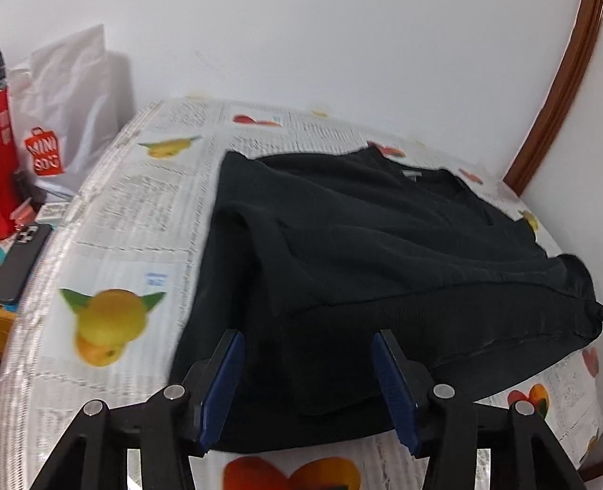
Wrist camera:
(1) Depth to the spot at (371, 40), please.
Solution: about 17.7 inches
(2) Give me the depth of the spot at (483, 56).
Solution: about 18.3 inches
(3) Does the photo show a fruit-print cloth? Answer yes or no.
Solution: yes
